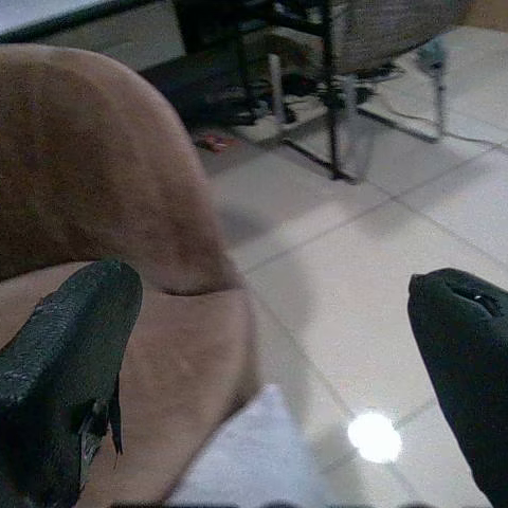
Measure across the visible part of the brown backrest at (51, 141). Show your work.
Real span ≈ 34.8 cm
Edge pixels: (42, 46), (64, 261)
Span in pixels = √((64 − 42)² + (261 − 46)²) = 216 px
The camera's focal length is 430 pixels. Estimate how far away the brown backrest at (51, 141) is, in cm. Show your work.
Distance = focal length × real span / span in pixels = 430 × 34.8 / 216 = 69.3 cm
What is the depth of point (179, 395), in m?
0.52
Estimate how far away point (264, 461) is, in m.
0.47
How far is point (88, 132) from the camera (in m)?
0.60
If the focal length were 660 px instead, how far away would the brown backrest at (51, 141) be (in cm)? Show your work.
Distance = focal length × real span / span in pixels = 660 × 34.8 / 216 = 106.3 cm
